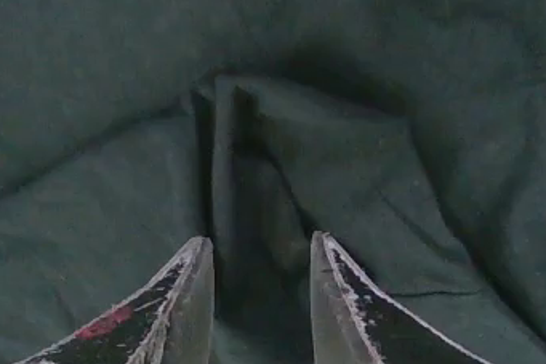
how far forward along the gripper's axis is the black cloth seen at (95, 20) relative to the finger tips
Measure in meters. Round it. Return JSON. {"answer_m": 0.12}
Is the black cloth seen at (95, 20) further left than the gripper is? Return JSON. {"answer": true}
